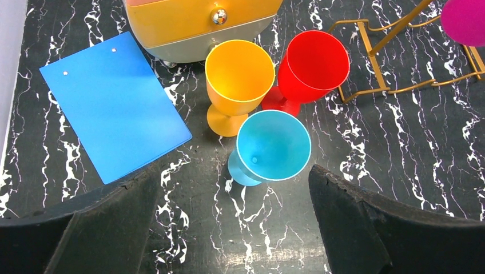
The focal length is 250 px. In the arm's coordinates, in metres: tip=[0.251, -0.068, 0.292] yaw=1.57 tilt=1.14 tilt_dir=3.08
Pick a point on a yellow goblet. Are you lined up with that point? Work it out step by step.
Yellow goblet: pixel (239, 68)
Spot straight below the gripper: (214, 192)
Gap right in the image ≈ 0.026 m
Gap up in the image ≈ 0.163 m
Image right, in the arm's axes = (cos(yaw), sin(yaw)) = (cos(1.57), sin(1.57)) = (0.001, 1.000)
Image up, in the arm's axes = (-sin(yaw), cos(yaw)) = (-1.000, 0.001)
Move = gap right · image right + gap up · image up = 0.026 · (0.001, 1.000) + 0.163 · (-1.000, 0.001) = (-0.163, 0.026) m
Goal = tip + move = (0.251, -0.068) + (-0.163, 0.026) = (0.088, -0.042) m
Length of the move = √((-0.163)² + 0.026²) = 0.165 m
Lined up (within 0.02 m)? 0.165 ≥ 0.02, so no
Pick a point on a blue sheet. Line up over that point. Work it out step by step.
Blue sheet: pixel (125, 120)
Spot straight below the gripper: (214, 192)
Gap right in the image ≈ -0.154 m
Gap up in the image ≈ 0.118 m
Image right, in the arm's axes = (cos(yaw), sin(yaw)) = (cos(1.57), sin(1.57)) = (0.001, 1.000)
Image up, in the arm's axes = (-sin(yaw), cos(yaw)) = (-1.000, 0.001)
Move = gap right · image right + gap up · image up = -0.154 · (0.001, 1.000) + 0.118 · (-1.000, 0.001) = (-0.118, -0.154) m
Goal = tip + move = (0.251, -0.068) + (-0.118, -0.154) = (0.133, -0.222) m
Length of the move = √((-0.118)² + (-0.154)²) = 0.194 m
Already lined up (within 0.02 m)? 0.194 ≥ 0.02, so no
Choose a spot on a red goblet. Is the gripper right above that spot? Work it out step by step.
Red goblet: pixel (314, 71)
Spot straight below the gripper: (214, 192)
Gap right in the image ≈ 0.140 m
Gap up in the image ≈ 0.174 m
Image right, in the arm's axes = (cos(yaw), sin(yaw)) = (cos(1.57), sin(1.57)) = (0.001, 1.000)
Image up, in the arm's axes = (-sin(yaw), cos(yaw)) = (-1.000, 0.001)
Move = gap right · image right + gap up · image up = 0.140 · (0.001, 1.000) + 0.174 · (-1.000, 0.001) = (-0.174, 0.140) m
Goal = tip + move = (0.251, -0.068) + (-0.174, 0.140) = (0.077, 0.072) m
Length of the move = √((-0.174)² + 0.140²) = 0.223 m
Lined up (within 0.02 m)? 0.223 ≥ 0.02, so no
